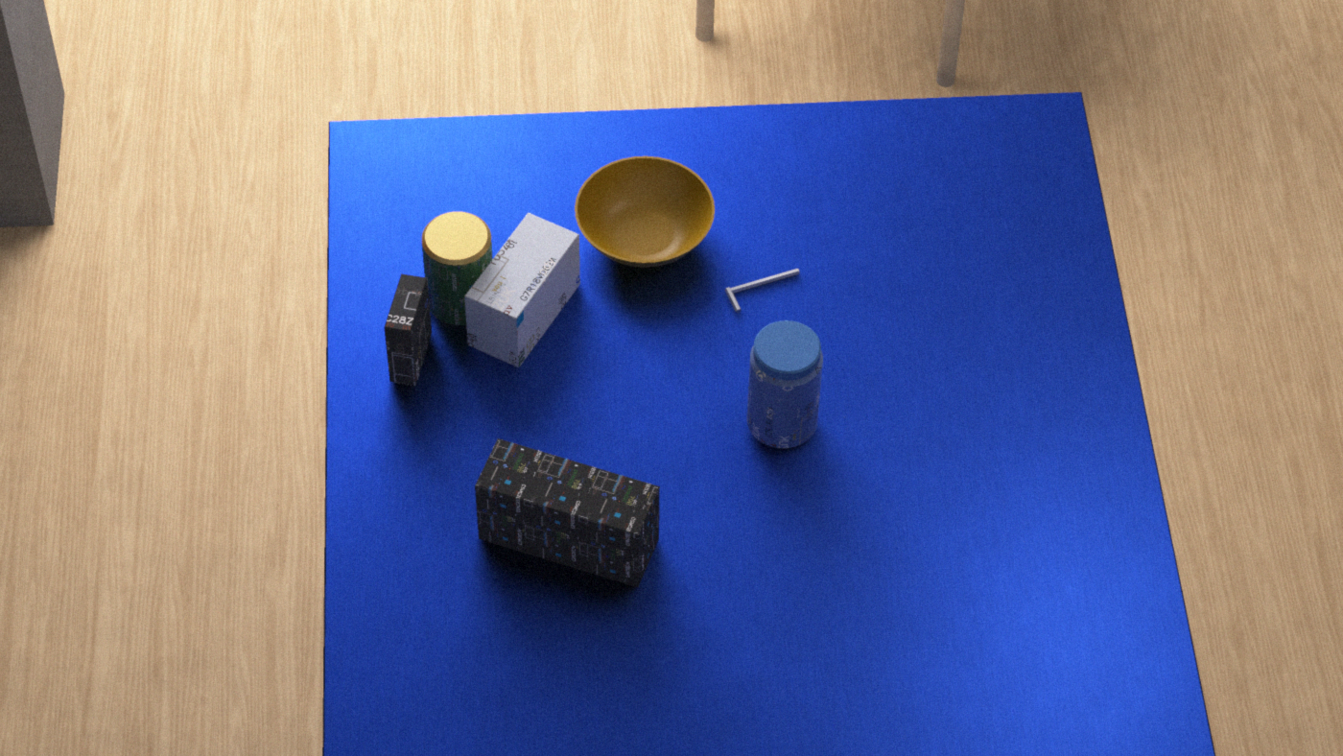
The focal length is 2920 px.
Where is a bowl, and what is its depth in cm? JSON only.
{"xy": [645, 210], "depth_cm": 324.2}
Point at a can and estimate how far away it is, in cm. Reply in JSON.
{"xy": [454, 261], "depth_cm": 305.9}
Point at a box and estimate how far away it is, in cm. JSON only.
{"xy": [568, 512], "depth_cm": 288.3}
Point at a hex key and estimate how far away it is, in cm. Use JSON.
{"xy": [755, 284], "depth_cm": 317.9}
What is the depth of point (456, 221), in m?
3.091
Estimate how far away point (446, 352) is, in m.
3.123
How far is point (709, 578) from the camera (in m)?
2.952
